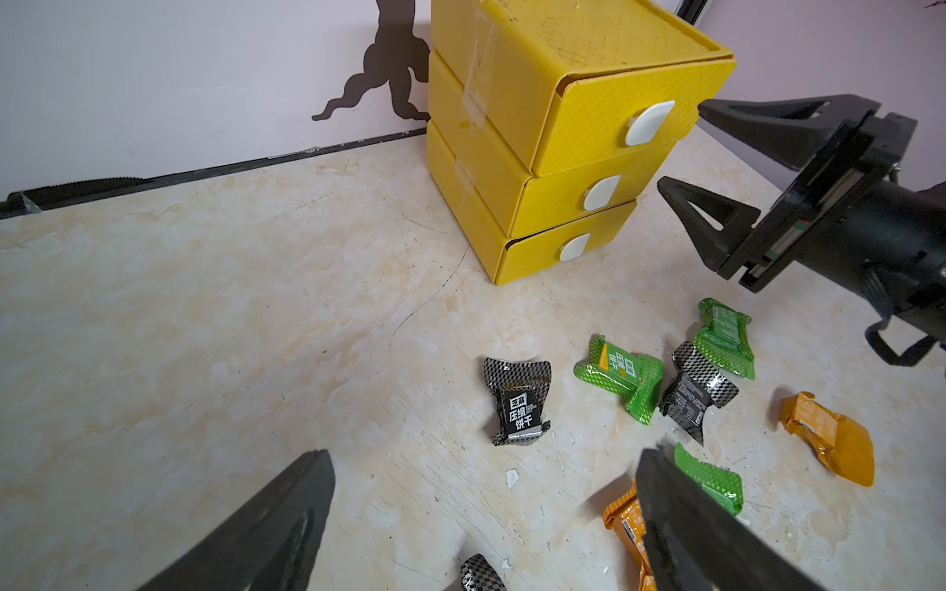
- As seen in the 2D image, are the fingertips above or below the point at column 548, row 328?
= Below.
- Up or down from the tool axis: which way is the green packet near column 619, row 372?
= down
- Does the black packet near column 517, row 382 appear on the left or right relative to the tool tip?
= right
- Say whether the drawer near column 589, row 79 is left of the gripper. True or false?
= False.
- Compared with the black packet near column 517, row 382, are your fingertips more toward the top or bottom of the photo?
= Bottom.
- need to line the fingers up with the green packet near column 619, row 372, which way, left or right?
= right
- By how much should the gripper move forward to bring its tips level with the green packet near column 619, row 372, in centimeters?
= 19.3
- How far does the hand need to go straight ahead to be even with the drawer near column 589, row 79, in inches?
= 7.3
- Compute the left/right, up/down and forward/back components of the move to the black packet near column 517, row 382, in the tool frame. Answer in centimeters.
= right 3.9, down 13.6, forward 18.1
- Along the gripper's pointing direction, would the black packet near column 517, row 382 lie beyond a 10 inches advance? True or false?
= False.
